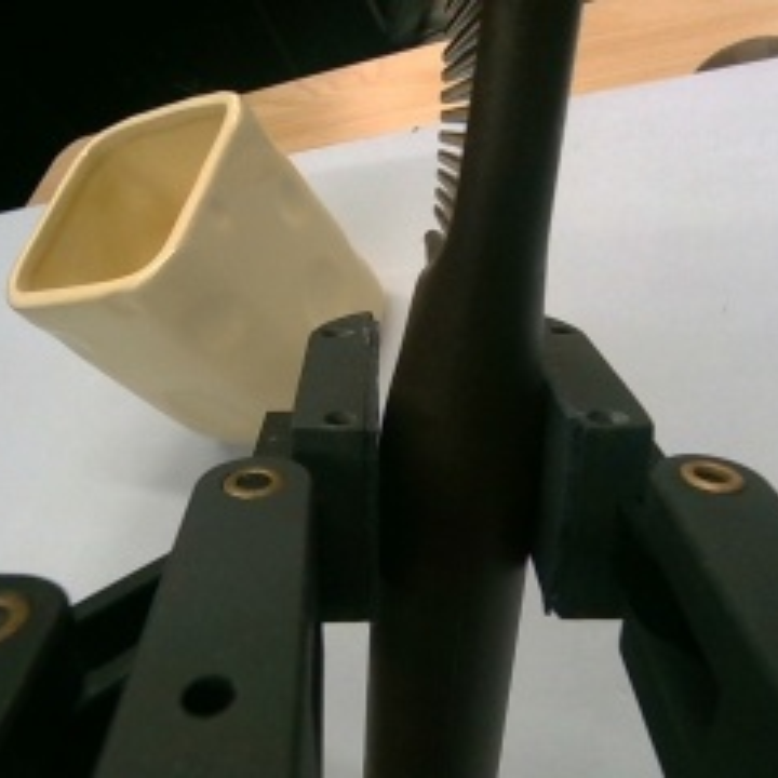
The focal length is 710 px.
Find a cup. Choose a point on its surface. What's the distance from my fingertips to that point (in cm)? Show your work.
Where the fingertips would meet: at (446, 429), depth ≈ 11.2 cm
Cup: at (189, 264), depth ≈ 20.4 cm
Ahead = object depth - fingertip depth = 20.4 - 11.2 = 9.2 cm
Right of the fingertips ≈ -6.7 cm
Down from the fingertips ≈ -4.3 cm
Distance = √(ahead² + right² + down²) = √(9.2² + (-6.7)² + (-4.3)²) = 12.2 cm
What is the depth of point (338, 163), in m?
0.38
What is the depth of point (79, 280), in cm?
25.8
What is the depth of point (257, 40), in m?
1.31
